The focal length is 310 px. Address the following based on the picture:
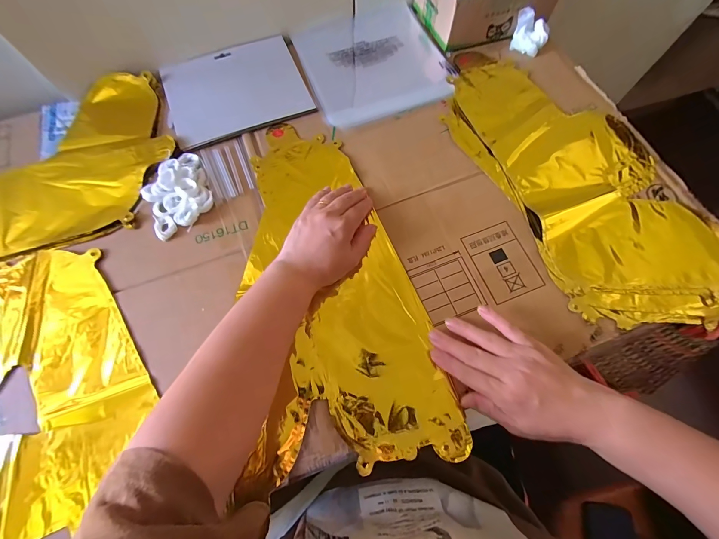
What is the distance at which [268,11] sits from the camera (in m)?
0.618

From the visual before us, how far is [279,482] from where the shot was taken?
0.992 feet

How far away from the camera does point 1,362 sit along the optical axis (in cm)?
34.1

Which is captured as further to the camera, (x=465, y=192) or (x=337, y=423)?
(x=465, y=192)

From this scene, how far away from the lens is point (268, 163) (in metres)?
0.424

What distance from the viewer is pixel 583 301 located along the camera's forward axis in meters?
0.360

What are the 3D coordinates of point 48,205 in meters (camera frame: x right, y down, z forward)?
(-0.402, -0.083, 0.408)

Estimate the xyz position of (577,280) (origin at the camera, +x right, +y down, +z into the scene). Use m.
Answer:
(0.254, 0.012, 0.367)

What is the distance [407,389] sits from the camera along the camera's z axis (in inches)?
13.00

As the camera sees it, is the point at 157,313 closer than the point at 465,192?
Yes

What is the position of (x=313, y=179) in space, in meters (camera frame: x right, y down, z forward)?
(-0.061, -0.120, 0.418)

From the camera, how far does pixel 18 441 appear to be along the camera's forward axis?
1.013 ft

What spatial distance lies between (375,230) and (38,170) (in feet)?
1.479

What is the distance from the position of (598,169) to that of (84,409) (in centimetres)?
65.8

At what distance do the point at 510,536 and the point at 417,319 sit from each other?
0.211 metres

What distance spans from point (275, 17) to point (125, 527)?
785mm

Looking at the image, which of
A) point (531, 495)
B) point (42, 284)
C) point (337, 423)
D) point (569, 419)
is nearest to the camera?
point (569, 419)

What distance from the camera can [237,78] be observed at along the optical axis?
496 millimetres

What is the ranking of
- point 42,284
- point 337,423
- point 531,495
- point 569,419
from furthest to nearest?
point 531,495 > point 42,284 > point 337,423 > point 569,419

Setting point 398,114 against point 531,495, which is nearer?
point 398,114

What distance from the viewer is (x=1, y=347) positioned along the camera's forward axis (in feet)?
1.147

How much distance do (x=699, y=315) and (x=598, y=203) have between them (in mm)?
166

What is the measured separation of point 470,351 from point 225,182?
1.185ft
